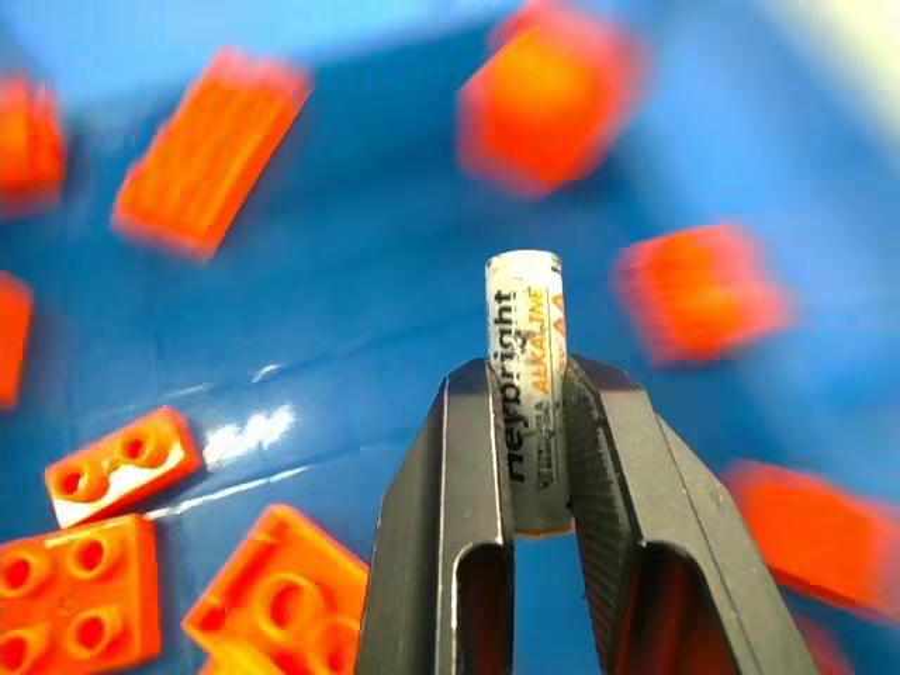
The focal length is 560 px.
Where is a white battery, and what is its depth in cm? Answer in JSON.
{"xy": [528, 381], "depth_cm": 8.8}
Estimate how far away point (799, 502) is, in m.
0.118
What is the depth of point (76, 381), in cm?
15.2
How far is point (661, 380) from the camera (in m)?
0.141
